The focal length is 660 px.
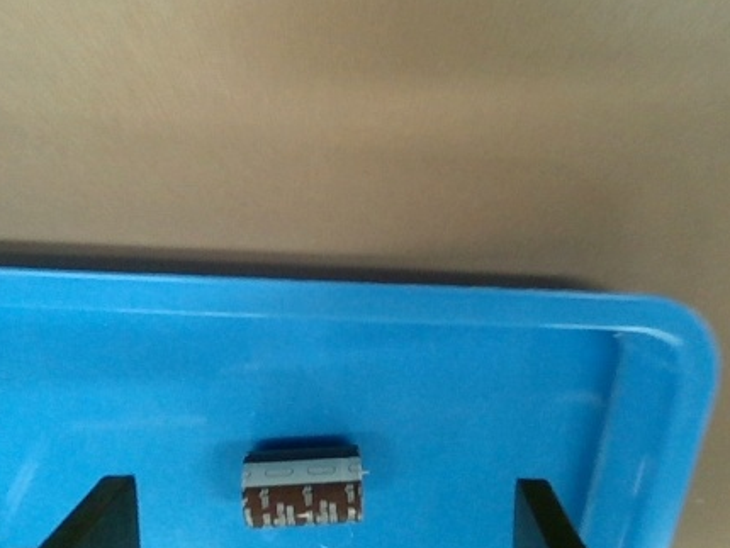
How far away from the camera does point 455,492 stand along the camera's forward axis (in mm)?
289

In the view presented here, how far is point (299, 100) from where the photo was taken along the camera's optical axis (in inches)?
8.85

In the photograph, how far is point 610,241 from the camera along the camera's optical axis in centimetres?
25.3

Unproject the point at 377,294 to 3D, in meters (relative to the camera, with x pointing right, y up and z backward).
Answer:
(0.004, -0.007, -0.215)

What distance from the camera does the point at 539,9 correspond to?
0.220 meters

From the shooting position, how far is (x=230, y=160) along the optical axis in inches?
9.06

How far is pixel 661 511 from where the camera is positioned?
0.265 meters

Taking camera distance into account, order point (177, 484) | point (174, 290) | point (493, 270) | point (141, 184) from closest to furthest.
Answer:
point (174, 290), point (141, 184), point (493, 270), point (177, 484)

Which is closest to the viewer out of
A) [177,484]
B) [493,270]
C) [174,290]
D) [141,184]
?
[174,290]

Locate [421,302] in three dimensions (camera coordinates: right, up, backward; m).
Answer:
(0.019, -0.010, -0.218)

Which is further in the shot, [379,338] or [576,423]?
[576,423]

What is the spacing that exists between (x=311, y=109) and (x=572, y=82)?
9.2 centimetres

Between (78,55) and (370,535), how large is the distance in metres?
0.227

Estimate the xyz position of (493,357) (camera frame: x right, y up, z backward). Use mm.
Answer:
(52, -33, -265)

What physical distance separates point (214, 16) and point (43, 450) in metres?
0.183

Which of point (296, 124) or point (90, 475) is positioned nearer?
point (296, 124)

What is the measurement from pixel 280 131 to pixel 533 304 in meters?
0.105

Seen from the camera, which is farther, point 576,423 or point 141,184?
point 576,423

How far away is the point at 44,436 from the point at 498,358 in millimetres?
185

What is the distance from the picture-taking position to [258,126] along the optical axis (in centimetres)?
22.7

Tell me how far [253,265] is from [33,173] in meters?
0.082

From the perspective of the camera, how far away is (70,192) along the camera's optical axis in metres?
0.230

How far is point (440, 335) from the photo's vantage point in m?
0.260
